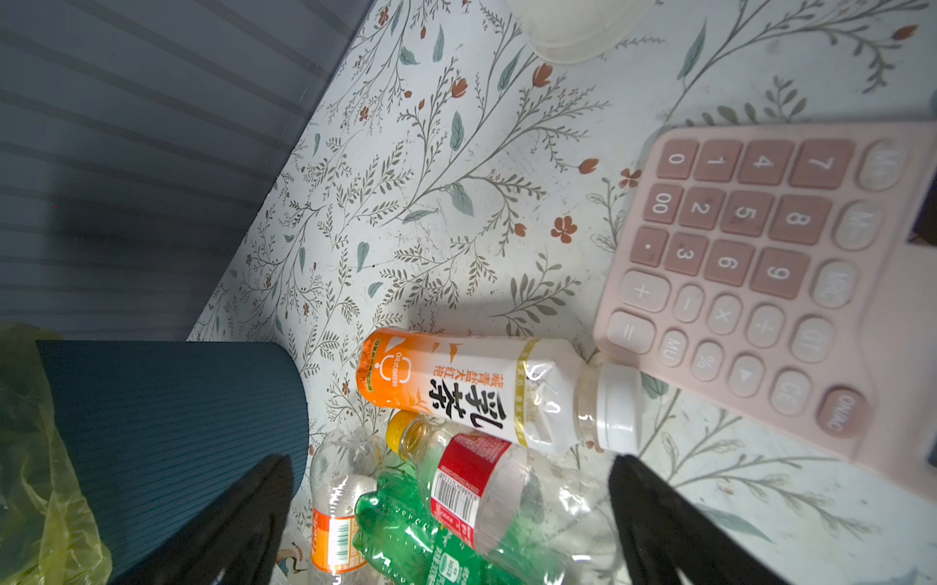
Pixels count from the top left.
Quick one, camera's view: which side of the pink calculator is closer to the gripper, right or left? Left.
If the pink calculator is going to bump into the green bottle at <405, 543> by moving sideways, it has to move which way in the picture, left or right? Left.
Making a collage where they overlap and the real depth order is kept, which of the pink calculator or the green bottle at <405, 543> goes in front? The pink calculator.
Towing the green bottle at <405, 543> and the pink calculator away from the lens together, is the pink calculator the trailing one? Yes.
